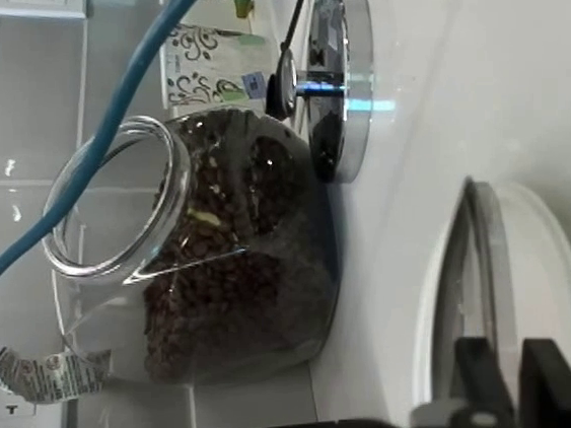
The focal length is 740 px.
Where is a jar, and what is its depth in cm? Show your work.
Location: (207, 305)
Edges: (53, 264), (335, 230)
Size in the image = √((335 − 53)² + (264 − 230)²) = 284 px
Real size ≈ 19.4 cm
Depth = focal length × real size ÷ size in the image = 740 × 19.4 ÷ 284 = 50.5 cm
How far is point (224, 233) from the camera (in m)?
0.499
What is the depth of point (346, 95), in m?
0.441
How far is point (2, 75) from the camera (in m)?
0.866
